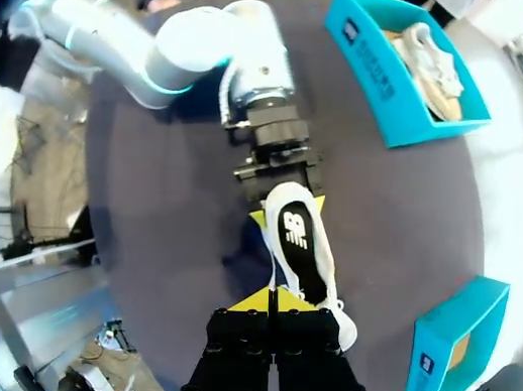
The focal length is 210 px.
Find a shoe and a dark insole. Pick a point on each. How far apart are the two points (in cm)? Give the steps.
Shoe: pixel (297, 240), depth ~ 32.2 cm
Dark insole: pixel (295, 220), depth ~ 32.1 cm
Difference across the image ~ 3.1 cm
Depth difference = 32.2 - 32.1 = 0.1 cm
Distance = sqrt(difference across the image**2 + depth difference**2) = sqrt(3.1**2 + 0.1**2) = 3.1 cm
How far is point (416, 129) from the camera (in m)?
0.282
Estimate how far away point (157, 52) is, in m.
0.182
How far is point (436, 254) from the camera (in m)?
0.386
